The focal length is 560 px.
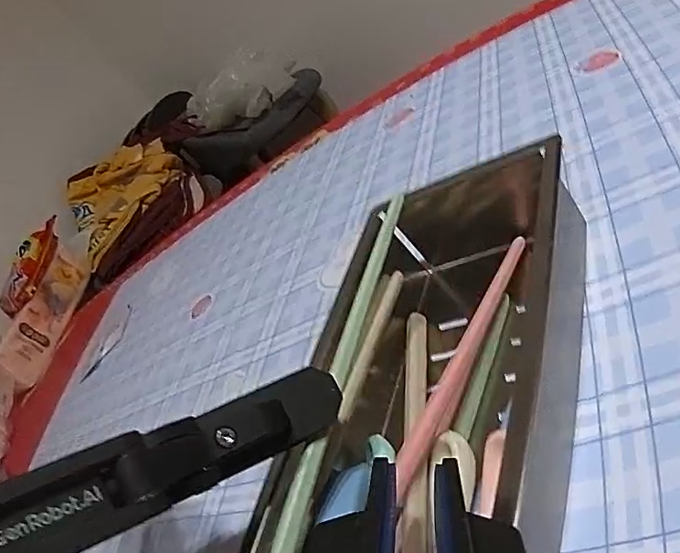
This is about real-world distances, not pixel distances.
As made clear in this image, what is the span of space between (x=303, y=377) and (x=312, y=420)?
1.3 cm

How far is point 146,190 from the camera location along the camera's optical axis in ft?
3.27

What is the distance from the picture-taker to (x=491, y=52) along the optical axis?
42.6 cm

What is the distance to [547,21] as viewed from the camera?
1.306ft

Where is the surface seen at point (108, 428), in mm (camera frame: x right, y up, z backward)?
(-204, -126, -447)

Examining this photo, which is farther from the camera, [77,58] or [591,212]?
[77,58]

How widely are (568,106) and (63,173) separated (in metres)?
1.15

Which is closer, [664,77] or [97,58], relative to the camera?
[664,77]

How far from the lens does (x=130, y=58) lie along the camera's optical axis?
133.8cm

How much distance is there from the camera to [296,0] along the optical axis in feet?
3.87

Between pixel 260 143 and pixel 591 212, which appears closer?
pixel 591 212

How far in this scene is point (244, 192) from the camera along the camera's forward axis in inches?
24.49

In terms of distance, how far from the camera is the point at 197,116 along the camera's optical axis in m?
1.16

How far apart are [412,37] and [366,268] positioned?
43.35 inches

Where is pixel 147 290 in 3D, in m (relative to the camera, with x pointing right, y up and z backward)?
(-0.228, -0.013, -0.640)

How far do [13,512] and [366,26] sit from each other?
1.27 m

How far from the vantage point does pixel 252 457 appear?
14.7 cm

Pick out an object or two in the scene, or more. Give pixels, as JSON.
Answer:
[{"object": "pink chopstick", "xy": [472, 344]}]
